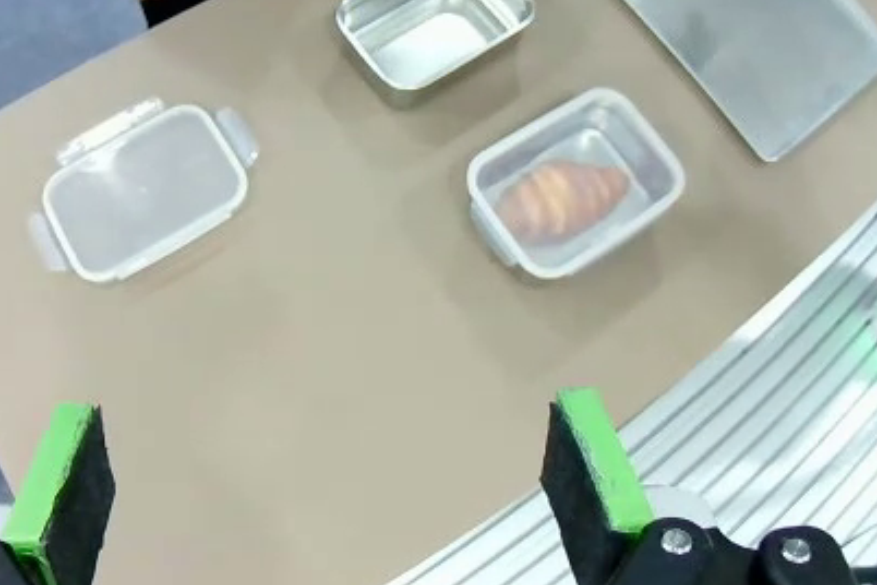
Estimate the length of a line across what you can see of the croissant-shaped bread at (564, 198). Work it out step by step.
Real size ~ 7.2 cm
Endpoints: (547, 164), (580, 231)
Size in the image = sqrt((580 - 547)**2 + (231 - 164)**2) = 75 px
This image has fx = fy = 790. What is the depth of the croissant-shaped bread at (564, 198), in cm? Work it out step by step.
Distance from the camera = focal length * real size / size in the image = 790 * 7.2 / 75 = 75.8 cm
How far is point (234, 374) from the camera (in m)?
0.685
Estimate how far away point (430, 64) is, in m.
0.813
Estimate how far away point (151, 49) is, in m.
0.821
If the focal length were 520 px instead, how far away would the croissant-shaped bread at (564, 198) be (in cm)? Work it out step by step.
Distance from the camera = focal length * real size / size in the image = 520 * 7.2 / 75 = 49.9 cm
